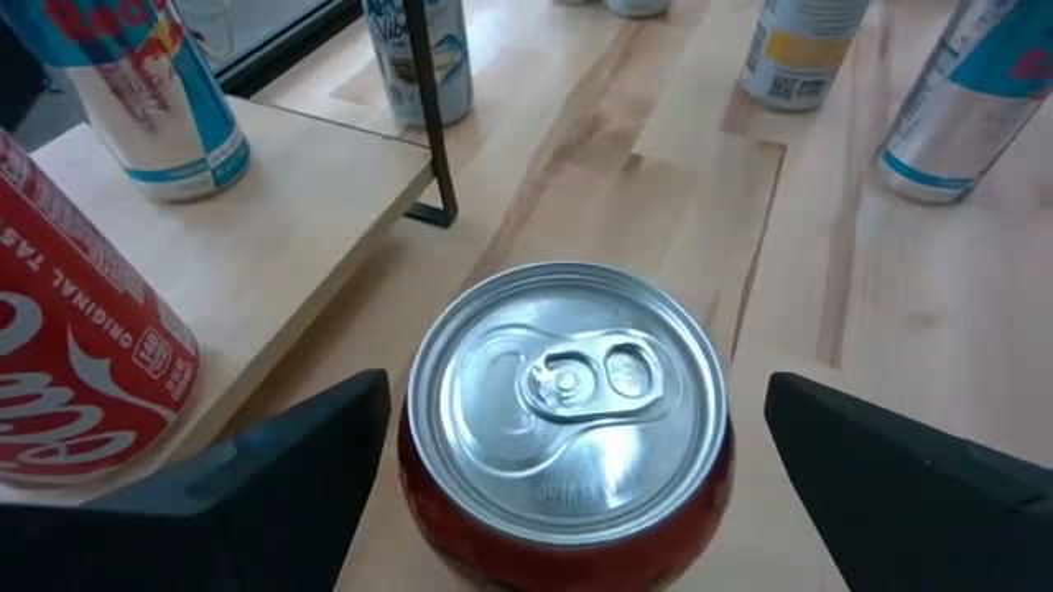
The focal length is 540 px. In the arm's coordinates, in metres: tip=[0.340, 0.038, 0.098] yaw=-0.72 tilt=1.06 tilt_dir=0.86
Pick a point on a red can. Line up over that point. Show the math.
Red can: pixel (570, 418)
Spot straight below the gripper: (580, 394)
Gap right in the picture: about -0.004 m
Gap up in the picture: about -0.015 m
Picture right, in the arm's axes = (cos(yaw), sin(yaw)) = (cos(-0.72), sin(-0.72)) = (0.752, -0.659)
Picture up, in the arm's axes = (-sin(yaw), cos(yaw)) = (0.659, 0.752)
Move = gap right * picture right + gap up * picture up = -0.004 * (0.752, -0.659) + (-0.015) * (0.659, 0.752) = (-0.013, -0.009) m
Target = tip + move = (0.340, 0.038) + (-0.013, -0.009) = (0.327, 0.029) m
Length of the move = sqrt((-0.013)^2 + (-0.009)^2) = 0.016 m
Lined up before moving (within 0.02 m)? 0.016 < 0.02, so yes
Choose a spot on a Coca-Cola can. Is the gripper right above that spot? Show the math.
Coca-Cola can: pixel (66, 344)
Spot straight below the gripper: (580, 394)
Gap right in the picture: about -0.124 m
Gap up in the picture: about 0.019 m
Picture right, in the arm's axes = (cos(yaw), sin(yaw)) = (cos(-0.72), sin(-0.72)) = (0.752, -0.659)
Picture up, in the arm's axes = (-sin(yaw), cos(yaw)) = (0.659, 0.752)
Move = gap right * picture right + gap up * picture up = -0.124 * (0.752, -0.659) + 0.019 * (0.659, 0.752) = (-0.081, 0.096) m
Target = tip + move = (0.340, 0.038) + (-0.081, 0.096) = (0.259, 0.134) m
Length of the move = sqrt((-0.081)^2 + 0.096^2) = 0.126 m
Lined up (within 0.02 m)? 0.126 >= 0.02, so no
